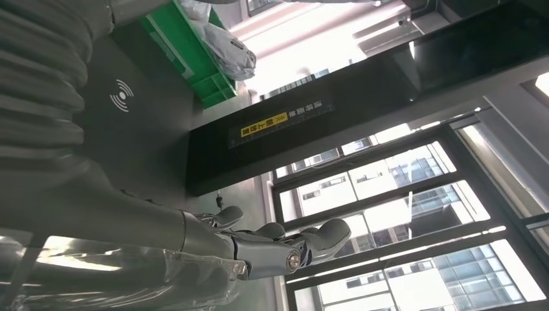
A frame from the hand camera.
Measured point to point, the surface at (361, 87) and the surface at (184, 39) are 40 cm apart.
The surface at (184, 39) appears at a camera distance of 61 cm.
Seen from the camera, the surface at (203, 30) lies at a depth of 62 cm.
